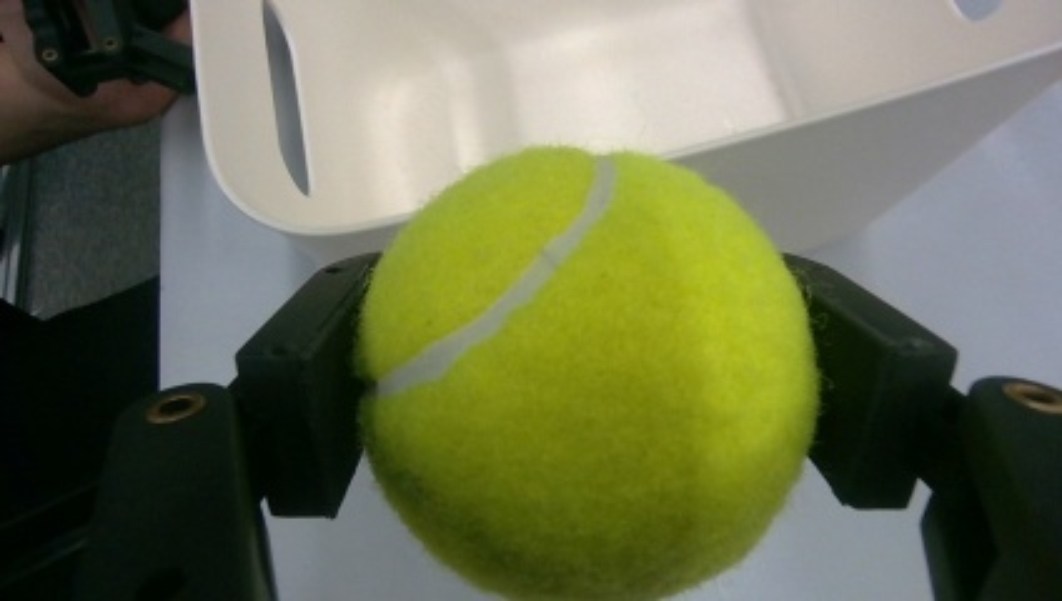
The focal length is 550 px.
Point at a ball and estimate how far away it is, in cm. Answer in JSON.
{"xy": [584, 356], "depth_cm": 5.2}
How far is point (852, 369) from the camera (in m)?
0.073
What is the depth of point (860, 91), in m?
0.250
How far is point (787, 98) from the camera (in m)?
0.287
